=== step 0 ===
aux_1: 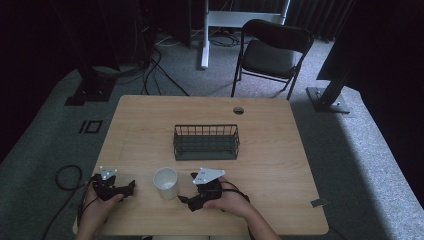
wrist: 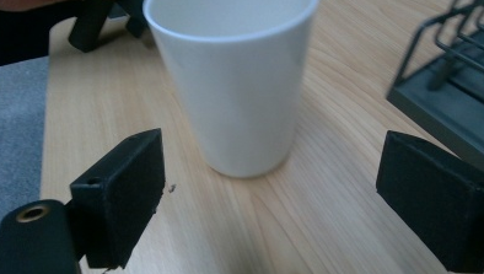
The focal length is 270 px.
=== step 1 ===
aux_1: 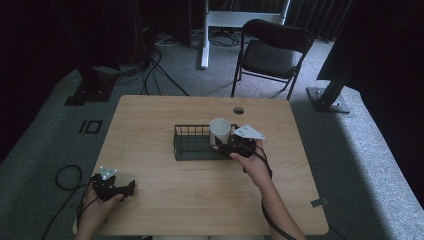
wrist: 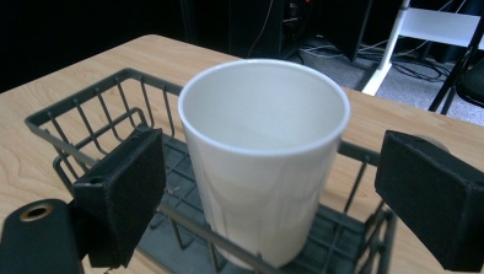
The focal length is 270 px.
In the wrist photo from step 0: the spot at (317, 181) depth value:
0.169 metres.
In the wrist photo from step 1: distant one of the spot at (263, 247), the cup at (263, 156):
The spot at (263, 247).
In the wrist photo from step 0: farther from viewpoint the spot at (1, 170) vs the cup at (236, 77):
The spot at (1, 170).
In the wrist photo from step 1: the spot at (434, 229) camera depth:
0.069 metres.
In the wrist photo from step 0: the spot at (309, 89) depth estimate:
0.222 metres.
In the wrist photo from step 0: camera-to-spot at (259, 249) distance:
0.146 metres.
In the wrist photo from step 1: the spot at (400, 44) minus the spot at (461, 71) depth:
0.953 metres.
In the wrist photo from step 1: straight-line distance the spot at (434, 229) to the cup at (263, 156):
0.052 metres.
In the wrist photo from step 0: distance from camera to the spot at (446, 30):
0.263 metres.
